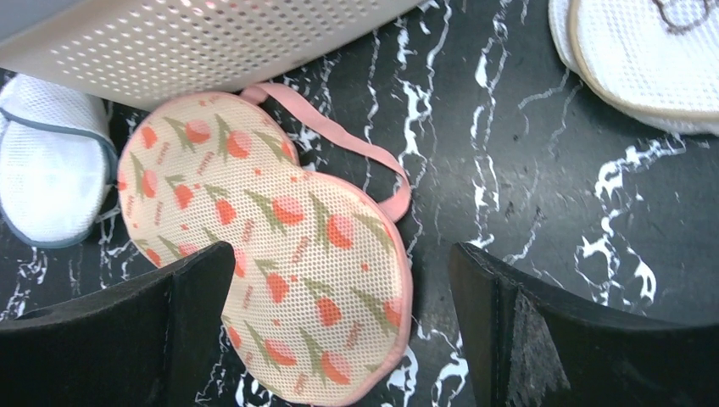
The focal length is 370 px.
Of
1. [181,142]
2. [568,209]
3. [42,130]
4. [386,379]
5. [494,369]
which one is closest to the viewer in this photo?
[494,369]

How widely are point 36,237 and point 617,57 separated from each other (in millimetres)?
558

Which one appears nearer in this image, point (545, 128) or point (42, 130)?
point (545, 128)

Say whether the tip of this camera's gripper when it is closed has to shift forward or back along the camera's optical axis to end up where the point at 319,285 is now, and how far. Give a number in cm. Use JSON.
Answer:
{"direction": "forward", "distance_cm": 12.3}

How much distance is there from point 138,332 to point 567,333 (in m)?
0.090

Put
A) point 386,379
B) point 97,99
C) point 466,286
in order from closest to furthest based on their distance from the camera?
point 466,286, point 386,379, point 97,99

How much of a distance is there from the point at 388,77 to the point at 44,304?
1.573 ft

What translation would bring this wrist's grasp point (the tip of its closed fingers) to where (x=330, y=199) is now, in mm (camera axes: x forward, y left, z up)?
(136, 15, 23)

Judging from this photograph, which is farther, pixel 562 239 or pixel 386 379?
pixel 386 379

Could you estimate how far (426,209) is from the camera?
0.304 m

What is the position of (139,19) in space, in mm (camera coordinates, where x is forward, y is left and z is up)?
(229, 139, 119)

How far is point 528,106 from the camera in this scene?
283 mm

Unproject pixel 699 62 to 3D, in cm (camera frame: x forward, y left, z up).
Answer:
(22.8, -21.3, 9.1)

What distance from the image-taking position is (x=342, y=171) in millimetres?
327

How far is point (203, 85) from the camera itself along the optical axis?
328 mm

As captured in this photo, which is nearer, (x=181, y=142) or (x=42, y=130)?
(x=181, y=142)

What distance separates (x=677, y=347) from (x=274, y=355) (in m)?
0.280

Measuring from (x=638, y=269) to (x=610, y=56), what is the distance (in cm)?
14.8

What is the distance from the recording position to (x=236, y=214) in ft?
0.985

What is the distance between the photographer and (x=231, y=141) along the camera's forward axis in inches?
12.28

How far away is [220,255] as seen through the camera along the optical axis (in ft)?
0.436

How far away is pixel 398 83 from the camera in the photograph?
0.316 metres

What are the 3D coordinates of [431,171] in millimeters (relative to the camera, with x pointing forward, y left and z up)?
(303, -59, 29)

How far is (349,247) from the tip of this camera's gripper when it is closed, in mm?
124

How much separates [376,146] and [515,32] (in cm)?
14.2

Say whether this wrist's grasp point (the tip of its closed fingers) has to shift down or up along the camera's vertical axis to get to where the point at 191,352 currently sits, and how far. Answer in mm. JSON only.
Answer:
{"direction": "down", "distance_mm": 26}

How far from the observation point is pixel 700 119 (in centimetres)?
22.2
